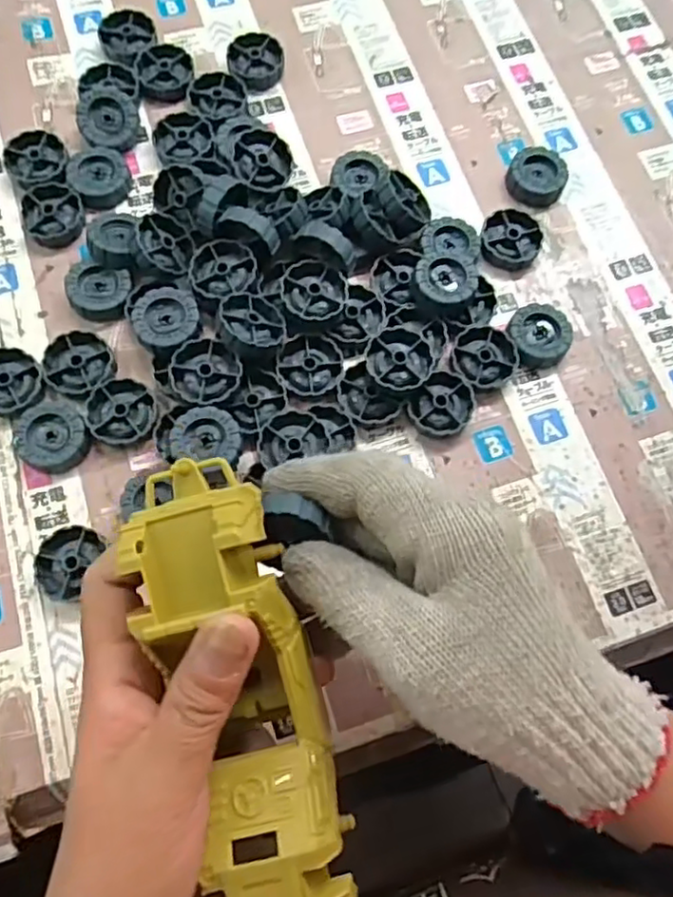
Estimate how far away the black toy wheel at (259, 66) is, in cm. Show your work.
Endpoints: (255, 32), (255, 93)
Physical span ~ 4.2 cm
Span in the image = 93 - 32 = 61 px
Focal length ~ 640 px
Distance = focal length * physical span / span in the image = 640 * 4.2 / 61 = 44.1 cm
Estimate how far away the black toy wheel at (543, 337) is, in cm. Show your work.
Endpoints: (505, 331), (573, 331)
Physical span ~ 4.1 cm
Span in the image = 573 - 505 = 68 px
Distance = focal length * physical span / span in the image = 640 * 4.1 / 68 = 38.6 cm
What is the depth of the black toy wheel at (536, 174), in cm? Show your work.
Endpoints: (504, 178), (568, 178)
Physical span ~ 4.2 cm
Span in the image = 568 - 504 = 64 px
Distance = focal length * physical span / span in the image = 640 * 4.2 / 64 = 42.0 cm
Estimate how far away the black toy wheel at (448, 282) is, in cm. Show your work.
Endpoints: (410, 285), (478, 285)
Physical span ~ 4.1 cm
Span in the image = 478 - 410 = 68 px
Distance = focal length * physical span / span in the image = 640 * 4.1 / 68 = 38.6 cm
